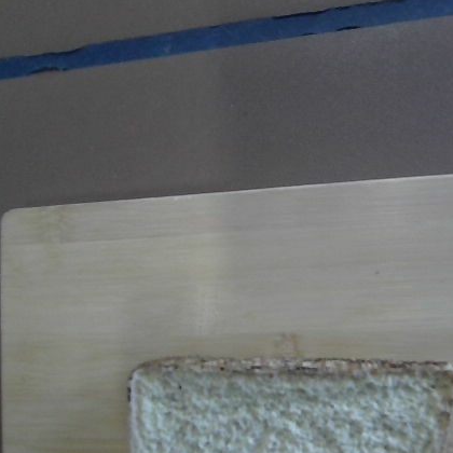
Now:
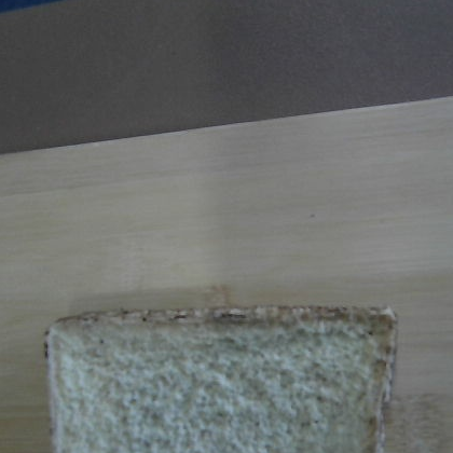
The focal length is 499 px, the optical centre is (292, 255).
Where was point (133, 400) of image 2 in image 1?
[207, 443]
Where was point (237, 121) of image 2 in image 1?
[305, 180]
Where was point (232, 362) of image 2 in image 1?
[302, 411]
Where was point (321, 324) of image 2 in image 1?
[389, 378]
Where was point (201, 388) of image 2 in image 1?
[272, 434]
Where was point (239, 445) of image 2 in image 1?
out of view
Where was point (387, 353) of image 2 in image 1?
[450, 405]
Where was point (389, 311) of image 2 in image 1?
[451, 366]
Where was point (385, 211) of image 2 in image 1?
[445, 272]
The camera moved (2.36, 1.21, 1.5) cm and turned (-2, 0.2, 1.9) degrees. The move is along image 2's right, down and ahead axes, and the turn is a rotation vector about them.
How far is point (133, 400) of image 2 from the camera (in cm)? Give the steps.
In image 1: (207, 443)
Lens distortion: small
Without the rotation = (207, 443) rotated by (2, -0.2, -1.9) degrees = (212, 426)
Shift in x = 212 - 133 = 79 px
Pixels from centre = 212 - 292 = -80 px
Depth = (focal length * move right - pixels from centre * move ahead) / shift = (499 * 2.36 - (-80) * 1.5) / 79 = (1177.64 - (-120)) / 79 = 1297.64 / 79 = 16.4 cm
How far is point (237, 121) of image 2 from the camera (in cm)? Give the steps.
In image 1: (305, 180)
Lens distortion: small
Without the rotation = (305, 180) rotated by (2, -0.2, -1.9) degrees = (301, 162)
Shift in x = 301 - 237 = 64 px
Pixels from centre = 301 - 292 = 9 px
Depth = (focal length * move right - pixels from centre * move ahead) / shift = (499 * 2.36 - 9 * 1.5) / 64 = (1177.64 - 13.5) / 64 = 1164.14 / 64 = 18.2 cm
